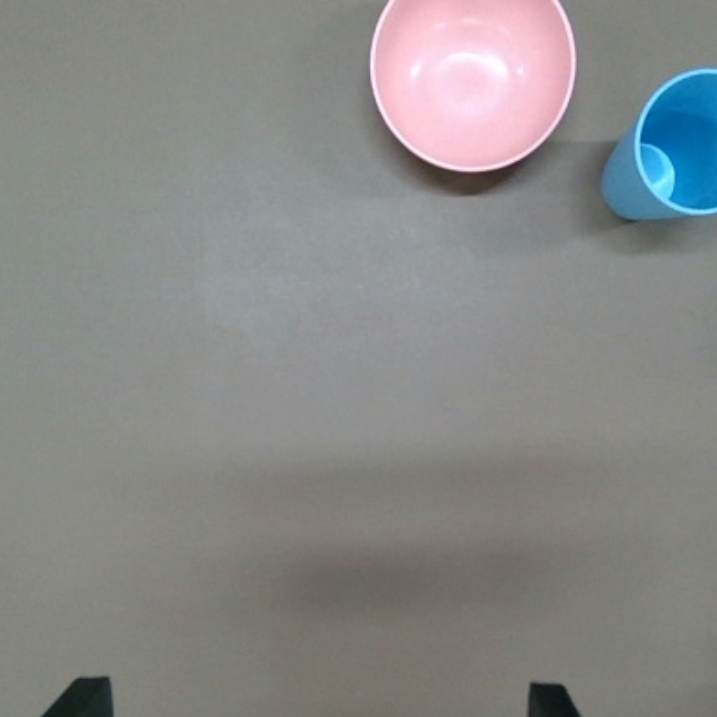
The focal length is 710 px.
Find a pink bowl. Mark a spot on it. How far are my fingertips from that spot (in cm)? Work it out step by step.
Where the fingertips would meet: pixel (326, 697), depth ≈ 16.4 cm
Pink bowl: pixel (471, 73), depth ≈ 49.7 cm
Forward = object depth − fingertip depth = 49.7 − 16.4 = 33.3 cm
Right of the fingertips ≈ 8.0 cm
Down from the fingertips ≈ -32.0 cm
Straight-line distance = √(forward² + right² + down²) = √(33.3² + 8.0² + (-32.0)²) = 46.9 cm
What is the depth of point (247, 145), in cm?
51.8
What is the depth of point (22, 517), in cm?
55.6
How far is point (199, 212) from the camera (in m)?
0.524
